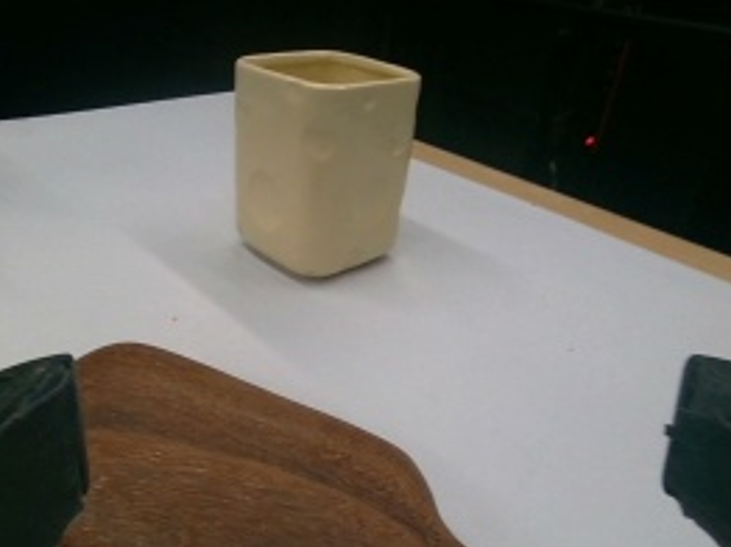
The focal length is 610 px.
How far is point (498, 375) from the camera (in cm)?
28.9
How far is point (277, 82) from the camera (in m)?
0.30
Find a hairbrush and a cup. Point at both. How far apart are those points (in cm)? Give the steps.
Hairbrush: pixel (246, 503), depth ≈ 16.3 cm
Cup: pixel (327, 157), depth ≈ 30.7 cm
Gap in the image plane ≈ 13.8 cm
Depth gap = 30.7 - 16.3 = 14.4 cm
Straight-line distance = sqrt(gap in the image plane^2 + depth gap^2) = sqrt(13.8^2 + 14.4^2) = 19.9 cm
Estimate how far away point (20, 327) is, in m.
0.30
